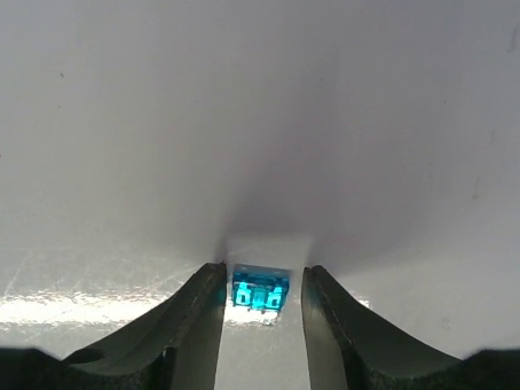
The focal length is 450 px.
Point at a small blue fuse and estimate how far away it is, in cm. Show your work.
Location: (259, 288)
Endpoints: (232, 286), (288, 292)
Span in pixels = √((288 - 232)² + (292 - 286)²) = 56 px
Physical span ≈ 1.9 cm
Depth = focal length · physical span / span in pixels = 450 · 1.9 / 56 = 15.3 cm
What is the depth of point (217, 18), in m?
0.12
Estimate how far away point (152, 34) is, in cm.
12.1
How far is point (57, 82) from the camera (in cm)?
12.7
